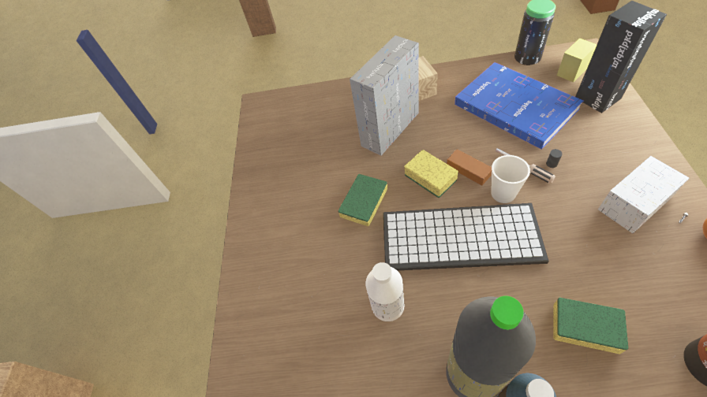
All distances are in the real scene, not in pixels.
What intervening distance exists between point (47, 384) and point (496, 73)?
1773mm

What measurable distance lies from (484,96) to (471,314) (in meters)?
0.670

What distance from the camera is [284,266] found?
0.820 metres

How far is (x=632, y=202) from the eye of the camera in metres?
0.729

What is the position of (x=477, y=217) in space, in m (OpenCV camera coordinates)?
(0.249, 0.037, 0.807)

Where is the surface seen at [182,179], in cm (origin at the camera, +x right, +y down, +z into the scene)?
(-92.9, -10.1, 219.5)

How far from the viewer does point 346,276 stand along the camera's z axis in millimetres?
790

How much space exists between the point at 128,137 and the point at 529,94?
2.329 m

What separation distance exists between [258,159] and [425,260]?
487 mm

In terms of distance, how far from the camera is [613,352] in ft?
2.135

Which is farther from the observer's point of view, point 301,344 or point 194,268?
point 194,268

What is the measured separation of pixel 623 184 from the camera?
0.752 meters

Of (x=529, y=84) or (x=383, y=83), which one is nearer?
(x=383, y=83)

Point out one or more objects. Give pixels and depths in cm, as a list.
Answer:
- sponge (363,199): 85.8 cm
- jar (534,31): 97.9 cm
- keyboard (463,237): 78.6 cm
- book (518,104): 95.4 cm

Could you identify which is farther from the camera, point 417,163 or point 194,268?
point 194,268

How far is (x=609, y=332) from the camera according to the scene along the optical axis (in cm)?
64.3

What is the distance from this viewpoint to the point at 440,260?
2.510 ft

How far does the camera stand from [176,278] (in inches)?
72.95
